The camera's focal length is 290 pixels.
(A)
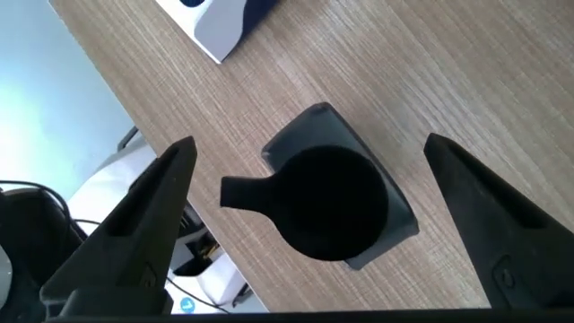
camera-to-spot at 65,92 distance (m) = 1.262
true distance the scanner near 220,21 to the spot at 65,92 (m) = 1.429
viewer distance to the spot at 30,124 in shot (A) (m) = 1.303
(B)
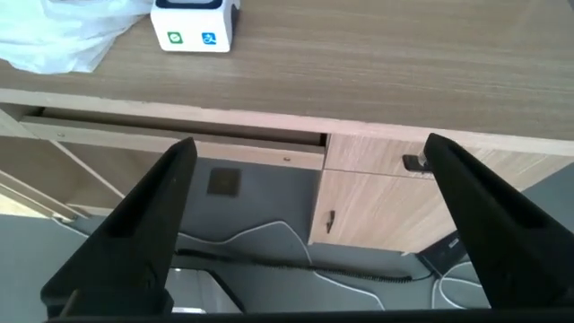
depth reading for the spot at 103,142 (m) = 0.515
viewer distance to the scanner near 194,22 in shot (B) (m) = 0.368
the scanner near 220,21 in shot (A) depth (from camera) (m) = 0.183
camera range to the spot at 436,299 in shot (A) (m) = 0.197
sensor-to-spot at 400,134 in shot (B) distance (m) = 0.374
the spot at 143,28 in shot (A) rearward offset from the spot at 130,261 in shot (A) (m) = 0.173
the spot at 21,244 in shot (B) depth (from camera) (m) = 0.970
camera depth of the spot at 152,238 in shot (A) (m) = 0.080
